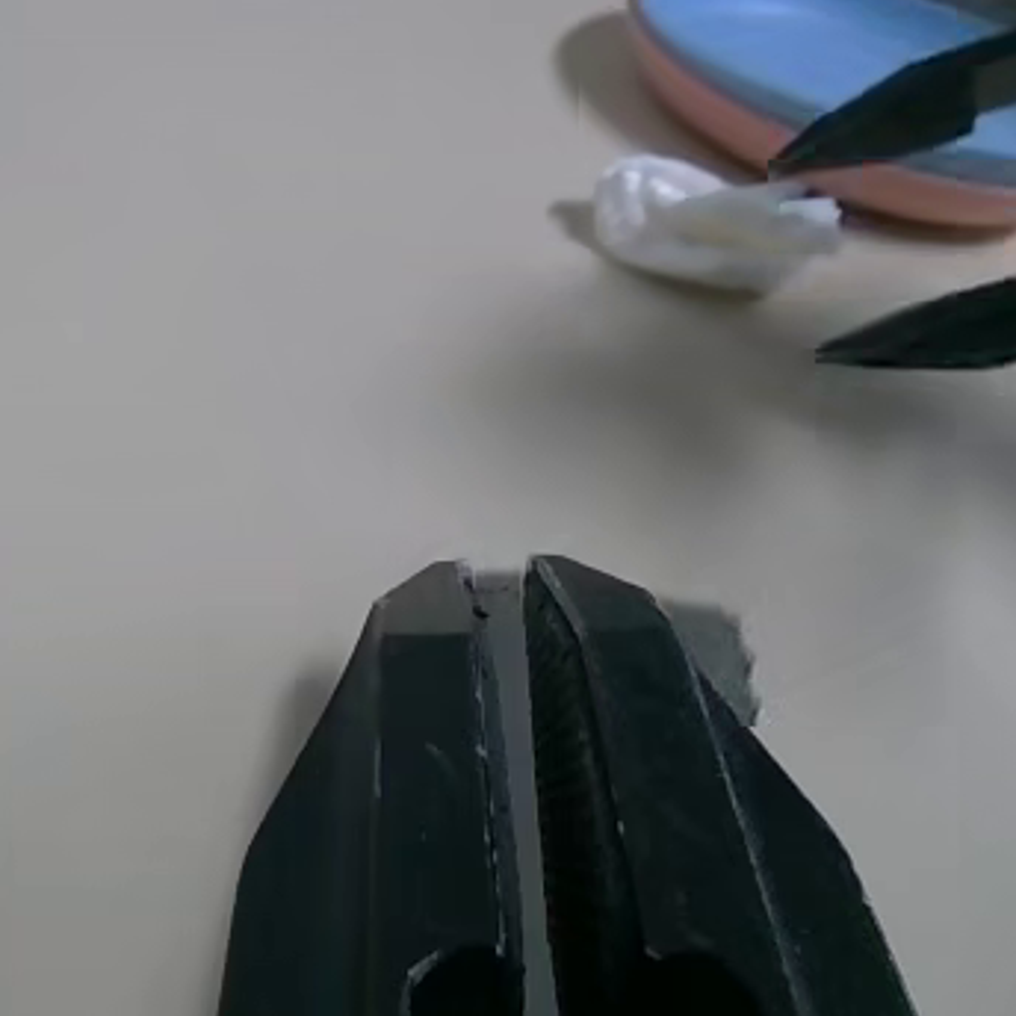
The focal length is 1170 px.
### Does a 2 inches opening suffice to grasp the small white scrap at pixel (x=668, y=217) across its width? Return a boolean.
true

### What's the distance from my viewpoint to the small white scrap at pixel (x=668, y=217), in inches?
Roughly 12.9 inches.

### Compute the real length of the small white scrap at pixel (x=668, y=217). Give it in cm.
Estimated 6.7 centimeters.

